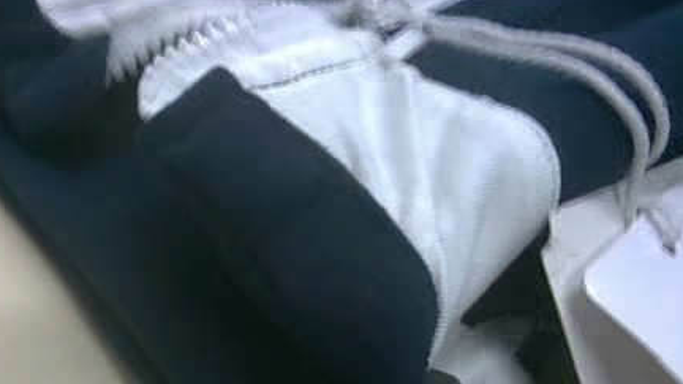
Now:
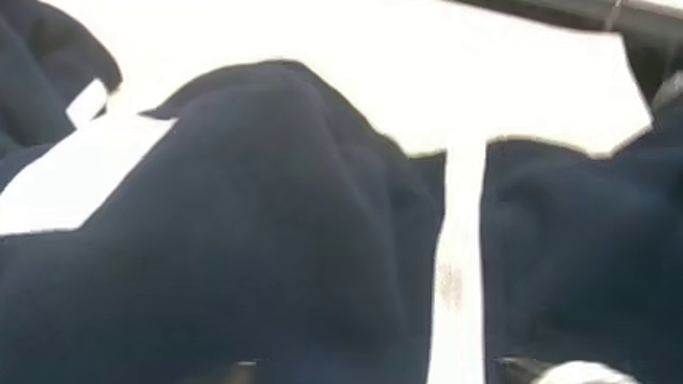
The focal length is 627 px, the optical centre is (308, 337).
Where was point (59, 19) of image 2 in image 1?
out of view
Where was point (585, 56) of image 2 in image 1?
out of view
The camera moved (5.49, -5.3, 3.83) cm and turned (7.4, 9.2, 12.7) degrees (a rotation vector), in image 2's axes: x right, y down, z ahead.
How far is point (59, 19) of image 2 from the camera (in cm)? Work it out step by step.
In image 1: out of view, so can't triangulate
Estimated depth ≈ 28.5 cm
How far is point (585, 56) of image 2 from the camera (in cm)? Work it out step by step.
In image 1: out of view, so can't triangulate
Estimated depth ≈ 52.2 cm
